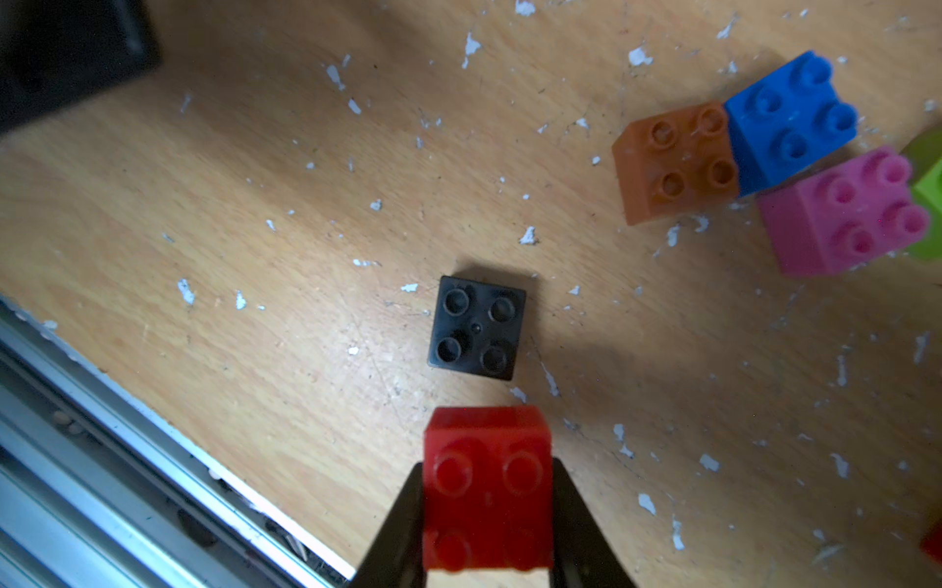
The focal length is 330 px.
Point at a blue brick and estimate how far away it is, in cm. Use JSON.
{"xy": [793, 123], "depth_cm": 11.1}
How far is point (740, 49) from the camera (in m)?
0.130
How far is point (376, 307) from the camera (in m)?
0.141
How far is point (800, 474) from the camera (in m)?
0.131
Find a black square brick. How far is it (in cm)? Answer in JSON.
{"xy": [479, 311], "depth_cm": 11.8}
